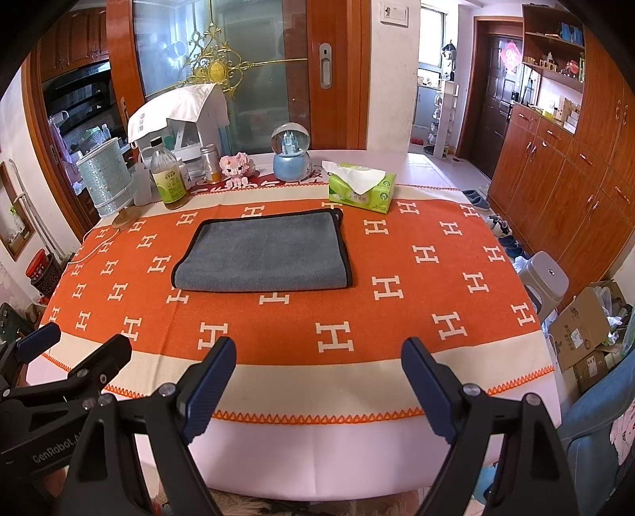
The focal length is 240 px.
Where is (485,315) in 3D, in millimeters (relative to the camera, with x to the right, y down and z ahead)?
(275, 70, 328)

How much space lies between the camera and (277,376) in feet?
0.943

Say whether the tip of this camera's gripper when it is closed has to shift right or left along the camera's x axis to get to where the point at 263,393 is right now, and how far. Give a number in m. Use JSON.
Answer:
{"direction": "left", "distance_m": 0.070}

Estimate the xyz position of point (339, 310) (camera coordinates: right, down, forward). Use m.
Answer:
(0.031, 0.055, 0.349)

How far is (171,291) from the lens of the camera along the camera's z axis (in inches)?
14.88

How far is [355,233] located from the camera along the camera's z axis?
46.2 cm

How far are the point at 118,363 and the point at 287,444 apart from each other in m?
0.213

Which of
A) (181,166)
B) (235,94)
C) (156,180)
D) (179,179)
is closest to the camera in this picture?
(156,180)

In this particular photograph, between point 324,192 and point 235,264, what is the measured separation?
29.1 cm

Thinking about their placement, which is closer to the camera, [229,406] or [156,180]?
[229,406]

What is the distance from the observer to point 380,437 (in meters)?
0.232

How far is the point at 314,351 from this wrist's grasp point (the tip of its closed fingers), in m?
0.192

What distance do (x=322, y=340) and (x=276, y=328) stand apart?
0.220 feet

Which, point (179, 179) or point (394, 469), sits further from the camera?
point (179, 179)

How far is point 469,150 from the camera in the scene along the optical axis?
2.534 m

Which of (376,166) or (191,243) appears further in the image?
(376,166)

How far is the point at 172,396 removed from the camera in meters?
0.071

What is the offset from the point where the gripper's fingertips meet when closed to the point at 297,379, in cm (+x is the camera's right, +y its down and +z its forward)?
(-2.7, 9.7, 15.5)

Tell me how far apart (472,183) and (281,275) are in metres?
2.677

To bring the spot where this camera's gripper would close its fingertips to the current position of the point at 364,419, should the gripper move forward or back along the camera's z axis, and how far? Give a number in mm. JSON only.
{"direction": "forward", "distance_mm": 119}

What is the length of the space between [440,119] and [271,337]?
314.4cm

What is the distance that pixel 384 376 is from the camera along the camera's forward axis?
28.3cm

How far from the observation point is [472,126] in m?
2.277

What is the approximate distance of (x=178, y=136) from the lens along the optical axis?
55.9 cm

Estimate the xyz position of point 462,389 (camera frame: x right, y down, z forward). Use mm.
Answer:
(57, 46, 75)

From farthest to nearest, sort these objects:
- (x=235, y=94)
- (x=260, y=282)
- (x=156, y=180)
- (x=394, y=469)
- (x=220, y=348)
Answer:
(x=235, y=94) > (x=156, y=180) > (x=260, y=282) > (x=394, y=469) > (x=220, y=348)

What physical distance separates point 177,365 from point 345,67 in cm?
86.5
